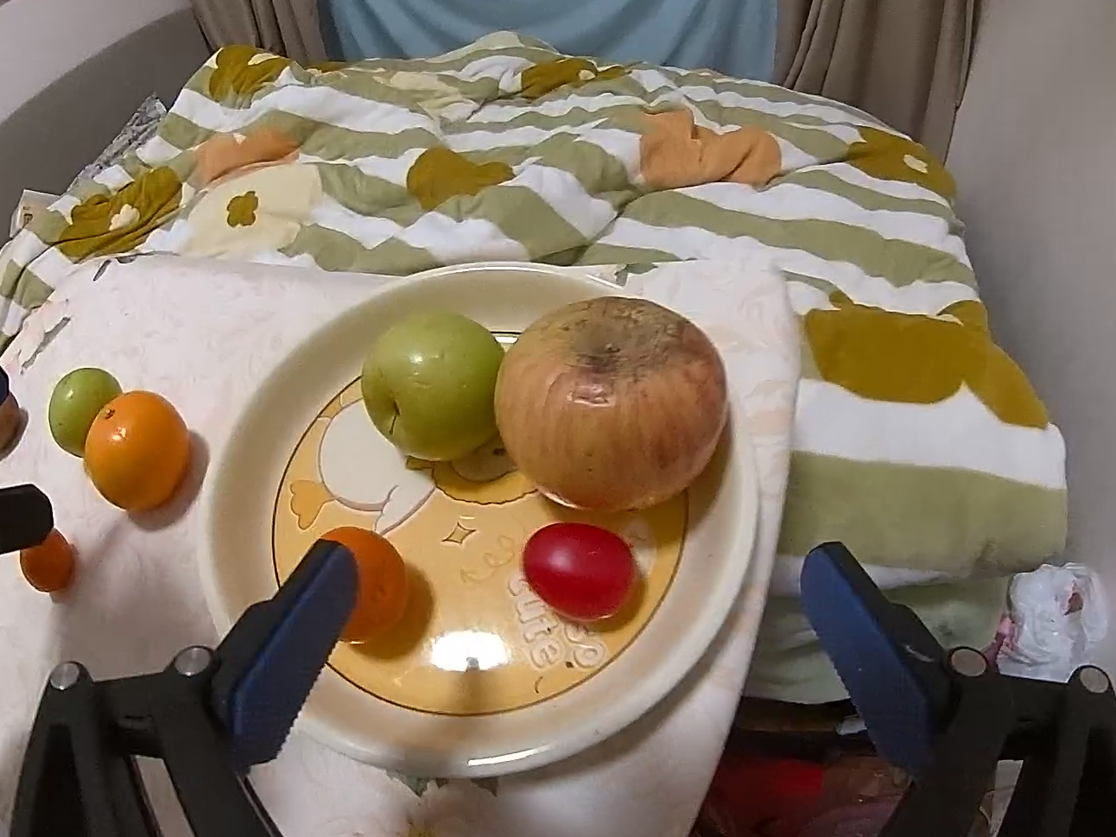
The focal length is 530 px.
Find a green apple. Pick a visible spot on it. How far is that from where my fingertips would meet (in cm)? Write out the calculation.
Where the fingertips would meet: pixel (580, 543), depth ≈ 12.9 cm
Green apple: pixel (433, 367), depth ≈ 17.1 cm
Ahead = object depth - fingertip depth = 17.1 - 12.9 = 4.2 cm
Right of the fingertips ≈ -4.8 cm
Down from the fingertips ≈ -4.7 cm
Distance = √(ahead² + right² + down²) = √(4.2² + (-4.8)² + (-4.7)²) = 7.9 cm
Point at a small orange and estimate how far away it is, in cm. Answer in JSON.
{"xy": [380, 605], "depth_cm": 14.4}
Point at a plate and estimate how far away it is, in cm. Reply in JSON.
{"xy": [485, 683], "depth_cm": 14.9}
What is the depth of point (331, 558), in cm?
9.5
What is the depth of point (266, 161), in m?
0.788
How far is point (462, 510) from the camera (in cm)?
18.9
